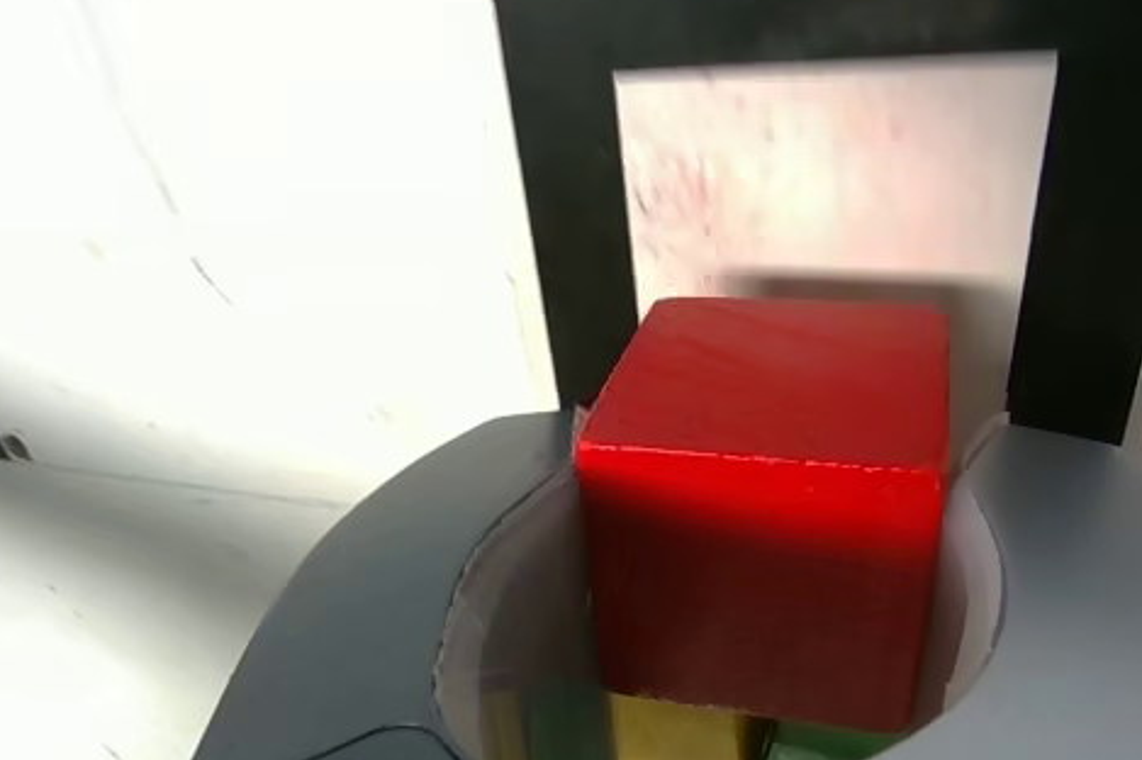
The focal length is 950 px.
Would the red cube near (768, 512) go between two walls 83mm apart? Yes
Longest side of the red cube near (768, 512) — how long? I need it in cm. Around 5.5cm
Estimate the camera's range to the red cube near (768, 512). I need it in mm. Around 102mm
